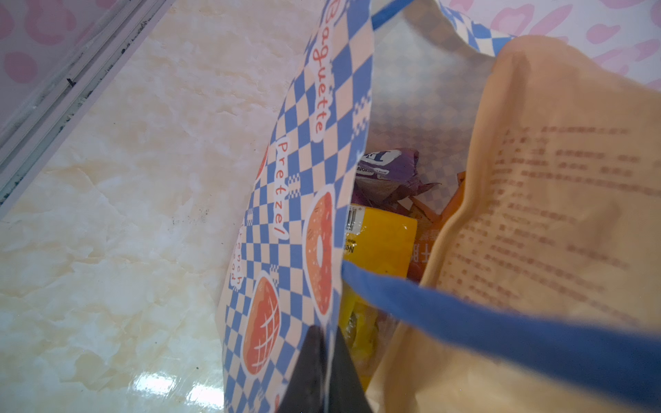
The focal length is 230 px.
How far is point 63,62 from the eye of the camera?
0.315 metres

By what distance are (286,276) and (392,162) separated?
0.163 metres

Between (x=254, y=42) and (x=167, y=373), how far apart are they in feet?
1.442

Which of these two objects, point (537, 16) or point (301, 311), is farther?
point (537, 16)

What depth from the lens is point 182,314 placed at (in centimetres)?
27.0

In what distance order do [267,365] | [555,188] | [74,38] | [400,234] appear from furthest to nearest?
[74,38], [400,234], [267,365], [555,188]

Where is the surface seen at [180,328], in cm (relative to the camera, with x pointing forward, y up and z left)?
(26.7, -13.2, 16.5)

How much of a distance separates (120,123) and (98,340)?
23.4 cm

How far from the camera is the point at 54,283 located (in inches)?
9.43

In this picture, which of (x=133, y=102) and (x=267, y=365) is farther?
(x=133, y=102)

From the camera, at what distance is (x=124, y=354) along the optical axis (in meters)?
0.247

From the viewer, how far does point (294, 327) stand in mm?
110

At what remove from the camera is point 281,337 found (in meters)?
0.120

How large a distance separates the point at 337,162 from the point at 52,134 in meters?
0.394

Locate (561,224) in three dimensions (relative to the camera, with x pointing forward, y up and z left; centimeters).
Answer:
(8.3, -0.6, -8.6)

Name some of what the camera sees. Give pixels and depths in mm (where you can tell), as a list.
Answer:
- tan pouch (555,214): 85 mm
- purple packet (389,168): 234 mm
- blue cord handle (501,328)
- yellow packet (379,243): 174 mm

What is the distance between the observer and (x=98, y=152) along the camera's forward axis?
275 millimetres

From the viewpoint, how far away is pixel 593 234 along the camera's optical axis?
0.076 metres
